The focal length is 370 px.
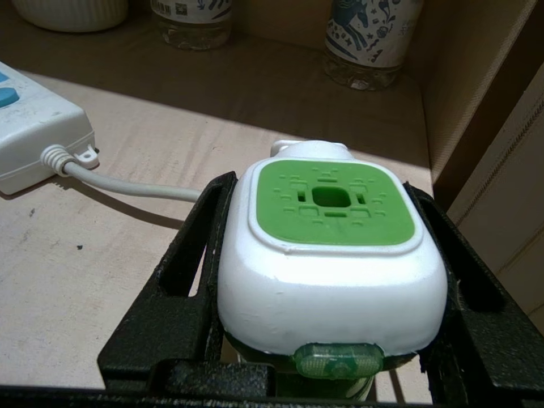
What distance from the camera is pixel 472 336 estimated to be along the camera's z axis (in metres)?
0.07

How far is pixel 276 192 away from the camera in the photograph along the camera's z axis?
0.09m

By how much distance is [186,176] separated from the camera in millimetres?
205

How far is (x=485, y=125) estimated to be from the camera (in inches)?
7.49

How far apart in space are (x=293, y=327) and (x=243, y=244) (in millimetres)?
19

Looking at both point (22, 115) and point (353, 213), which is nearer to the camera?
point (353, 213)

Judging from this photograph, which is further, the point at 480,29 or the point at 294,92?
the point at 294,92

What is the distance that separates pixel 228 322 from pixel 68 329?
9.8 centimetres

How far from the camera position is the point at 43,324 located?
14.3 centimetres

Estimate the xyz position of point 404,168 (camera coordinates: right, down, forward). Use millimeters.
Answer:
(86, -23, 235)

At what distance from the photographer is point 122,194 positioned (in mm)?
193

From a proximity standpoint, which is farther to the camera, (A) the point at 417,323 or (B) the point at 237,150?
(B) the point at 237,150

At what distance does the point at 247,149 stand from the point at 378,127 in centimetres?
10.3

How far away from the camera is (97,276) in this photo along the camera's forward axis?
0.16m

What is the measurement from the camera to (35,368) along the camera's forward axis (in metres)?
0.13

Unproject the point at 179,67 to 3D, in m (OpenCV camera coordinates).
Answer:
(-0.074, -0.110, 0.298)

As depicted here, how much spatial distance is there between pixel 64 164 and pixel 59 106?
3.1 centimetres

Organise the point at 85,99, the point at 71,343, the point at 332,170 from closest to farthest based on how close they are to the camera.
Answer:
the point at 332,170
the point at 71,343
the point at 85,99

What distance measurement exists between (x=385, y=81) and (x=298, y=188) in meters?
0.25

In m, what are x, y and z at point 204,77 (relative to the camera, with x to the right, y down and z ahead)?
(-0.053, -0.099, 0.290)

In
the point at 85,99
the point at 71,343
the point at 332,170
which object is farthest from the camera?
the point at 85,99

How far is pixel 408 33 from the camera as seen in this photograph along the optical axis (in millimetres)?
271

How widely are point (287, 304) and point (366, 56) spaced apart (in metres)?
0.26
